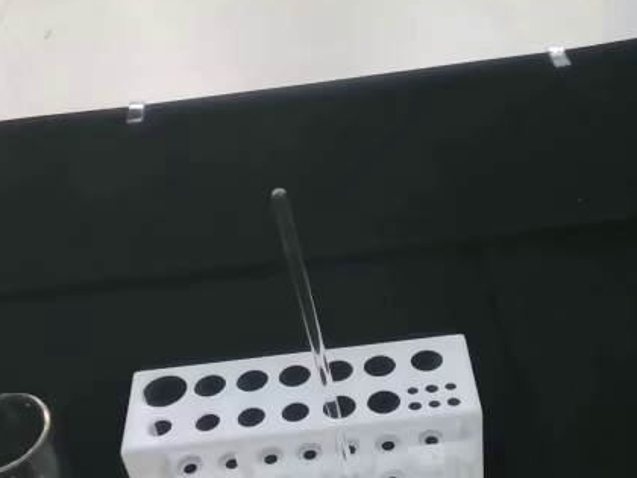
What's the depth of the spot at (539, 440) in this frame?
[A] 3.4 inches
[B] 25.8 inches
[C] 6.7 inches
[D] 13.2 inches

B

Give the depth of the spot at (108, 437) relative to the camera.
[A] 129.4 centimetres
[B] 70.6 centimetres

B

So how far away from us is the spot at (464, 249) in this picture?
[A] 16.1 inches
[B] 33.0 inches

B

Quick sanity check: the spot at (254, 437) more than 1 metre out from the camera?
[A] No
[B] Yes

A

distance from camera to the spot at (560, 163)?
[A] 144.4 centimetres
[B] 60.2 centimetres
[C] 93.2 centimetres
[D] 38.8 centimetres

C

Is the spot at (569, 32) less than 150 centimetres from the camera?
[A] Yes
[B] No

B

